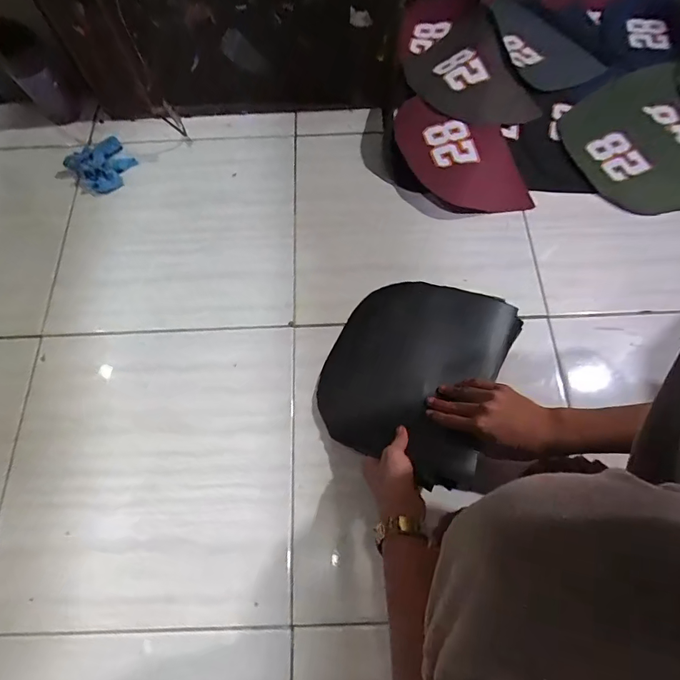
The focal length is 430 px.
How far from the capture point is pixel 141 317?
678 millimetres

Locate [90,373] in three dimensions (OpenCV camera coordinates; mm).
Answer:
(-376, 51, 643)

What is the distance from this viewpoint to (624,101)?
0.832 m

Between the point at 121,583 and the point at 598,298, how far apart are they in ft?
2.620

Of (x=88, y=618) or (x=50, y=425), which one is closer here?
(x=88, y=618)

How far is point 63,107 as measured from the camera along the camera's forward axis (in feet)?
2.764

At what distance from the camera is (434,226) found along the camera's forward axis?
0.733 metres

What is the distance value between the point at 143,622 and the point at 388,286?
1.840ft

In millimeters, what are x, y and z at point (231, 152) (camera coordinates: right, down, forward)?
(-207, -357, 813)

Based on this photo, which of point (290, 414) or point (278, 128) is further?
point (278, 128)

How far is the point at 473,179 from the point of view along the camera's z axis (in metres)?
0.753

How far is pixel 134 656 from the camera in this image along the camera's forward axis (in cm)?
51.3

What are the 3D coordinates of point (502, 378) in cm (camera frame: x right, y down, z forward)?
(25.0, 5.9, 65.9)

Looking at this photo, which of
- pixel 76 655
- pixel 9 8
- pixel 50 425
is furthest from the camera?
pixel 9 8

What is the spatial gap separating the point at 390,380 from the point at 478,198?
1.223 feet

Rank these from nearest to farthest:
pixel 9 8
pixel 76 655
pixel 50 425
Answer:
pixel 76 655 < pixel 50 425 < pixel 9 8

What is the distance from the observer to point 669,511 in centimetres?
16.7

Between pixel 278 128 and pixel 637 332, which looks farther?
pixel 278 128

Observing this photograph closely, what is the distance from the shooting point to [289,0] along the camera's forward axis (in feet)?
2.323

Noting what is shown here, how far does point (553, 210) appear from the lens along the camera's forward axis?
2.408 ft

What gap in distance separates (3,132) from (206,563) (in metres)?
0.921

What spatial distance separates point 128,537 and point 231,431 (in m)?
0.185

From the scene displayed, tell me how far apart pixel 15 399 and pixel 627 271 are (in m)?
0.978
